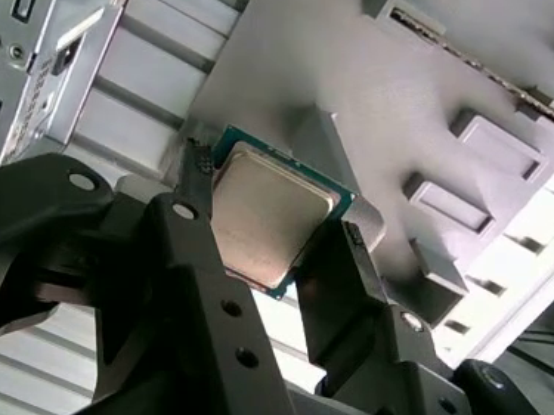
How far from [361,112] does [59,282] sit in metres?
0.28

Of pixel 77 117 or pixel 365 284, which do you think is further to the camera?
pixel 77 117

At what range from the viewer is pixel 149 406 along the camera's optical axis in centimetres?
7.2

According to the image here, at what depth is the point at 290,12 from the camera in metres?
0.34

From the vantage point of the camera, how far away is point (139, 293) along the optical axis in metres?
0.10

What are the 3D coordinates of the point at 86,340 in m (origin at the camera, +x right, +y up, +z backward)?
(-0.147, -0.103, -0.434)

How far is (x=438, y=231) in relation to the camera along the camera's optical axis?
399 millimetres

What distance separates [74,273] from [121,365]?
0.062 feet

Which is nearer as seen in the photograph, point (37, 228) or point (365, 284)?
point (37, 228)

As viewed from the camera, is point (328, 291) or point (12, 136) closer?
point (328, 291)

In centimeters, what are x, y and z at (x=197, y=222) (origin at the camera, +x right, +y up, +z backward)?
(-1.5, -0.3, -11.0)

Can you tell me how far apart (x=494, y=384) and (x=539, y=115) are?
0.868ft

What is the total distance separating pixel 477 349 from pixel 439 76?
0.720 ft

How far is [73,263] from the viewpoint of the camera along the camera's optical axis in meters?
0.10

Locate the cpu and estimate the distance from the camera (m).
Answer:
[272, 217], 0.150 m

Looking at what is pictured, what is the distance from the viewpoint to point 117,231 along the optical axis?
0.11m

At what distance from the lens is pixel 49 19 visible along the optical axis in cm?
17.3

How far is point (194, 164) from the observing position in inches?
5.49
